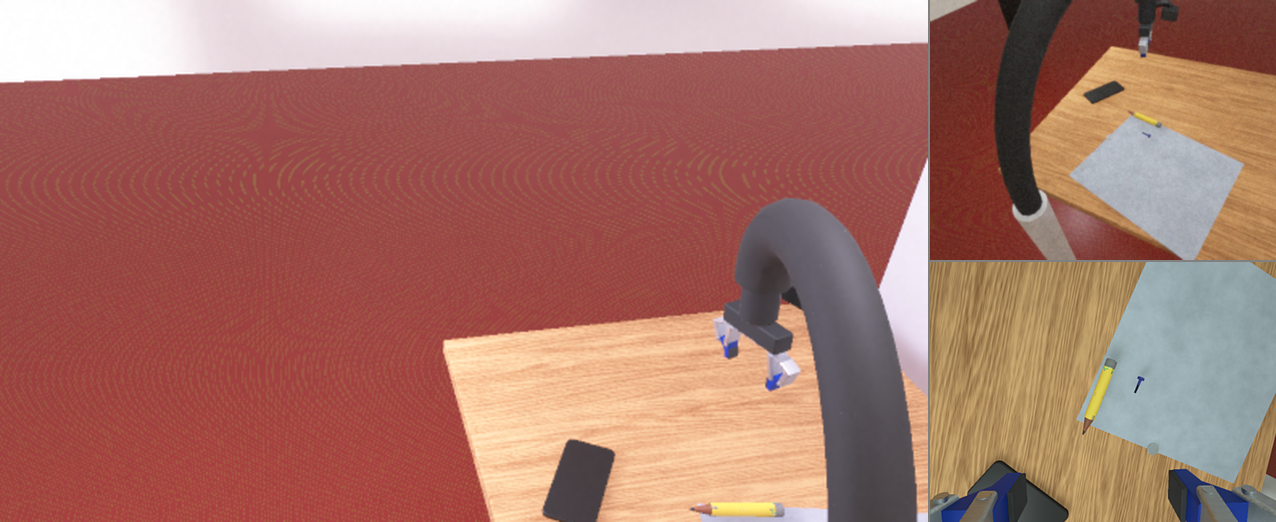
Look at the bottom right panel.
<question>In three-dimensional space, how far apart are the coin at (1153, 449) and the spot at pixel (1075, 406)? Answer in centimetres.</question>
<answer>15.8 cm.</answer>
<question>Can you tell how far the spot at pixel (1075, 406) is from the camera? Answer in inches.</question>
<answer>13.1 in.</answer>
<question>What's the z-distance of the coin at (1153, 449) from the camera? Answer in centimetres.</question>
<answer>35.7 cm.</answer>
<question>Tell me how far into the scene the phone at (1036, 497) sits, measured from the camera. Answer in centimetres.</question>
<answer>32.7 cm.</answer>
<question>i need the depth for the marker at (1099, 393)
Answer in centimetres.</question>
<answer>31.6 cm.</answer>
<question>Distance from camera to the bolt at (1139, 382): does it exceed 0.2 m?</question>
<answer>Yes.</answer>
